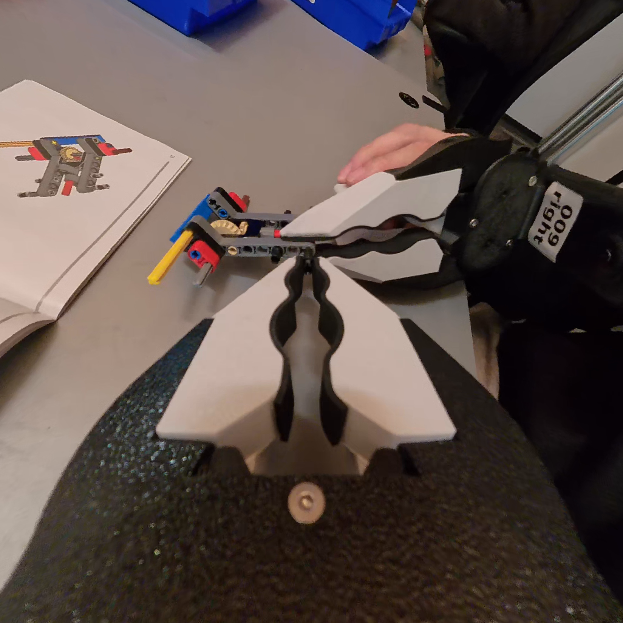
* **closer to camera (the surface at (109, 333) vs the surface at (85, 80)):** the surface at (109, 333)
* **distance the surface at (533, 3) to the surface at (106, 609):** 1.08 metres
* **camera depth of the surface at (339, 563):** 0.05 metres
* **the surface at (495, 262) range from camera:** 0.20 metres
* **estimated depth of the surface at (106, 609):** 0.04 metres
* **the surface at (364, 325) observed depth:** 0.09 metres
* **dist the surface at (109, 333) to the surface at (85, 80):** 0.19 metres
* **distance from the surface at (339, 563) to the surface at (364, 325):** 0.06 metres
